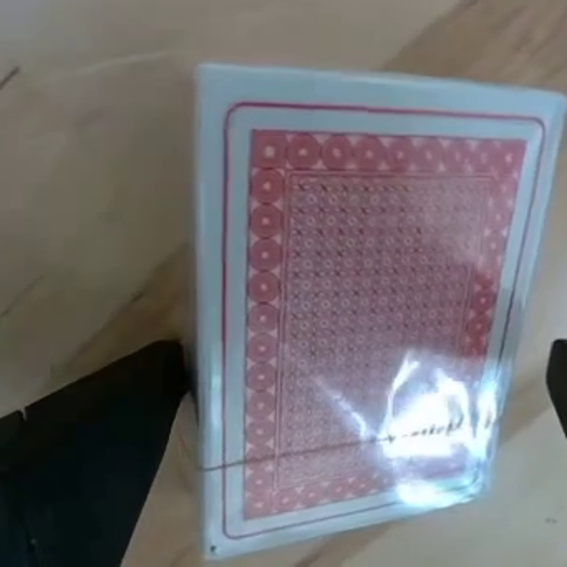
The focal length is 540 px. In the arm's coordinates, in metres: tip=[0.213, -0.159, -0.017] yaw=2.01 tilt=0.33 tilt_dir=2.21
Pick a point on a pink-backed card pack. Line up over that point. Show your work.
Pink-backed card pack: at (368, 285)
Spot straight below the gripper: (367, 367)
Error right in the picture ≈ -0.002 m
Error up in the picture ≈ 0.019 m
Picture right, in the arm's axes = (cos(yaw), sin(yaw)) = (cos(2.01), sin(2.01)) = (-0.425, 0.905)
Picture up, in the arm's axes = (-sin(yaw), cos(yaw)) = (-0.905, -0.425)
Move = error right * picture right + error up * picture up = -0.002 * (-0.425, 0.905) + 0.019 * (-0.905, -0.425) = (-0.016, -0.010) m
New position = tip + move = (0.213, -0.159) + (-0.016, -0.010) = (0.197, -0.169) m
Length of the move = sqrt((-0.016)^2 + (-0.010)^2) = 0.019 m
Lined up before the move (within 0.02 m)? 0.019 < 0.02, so yes
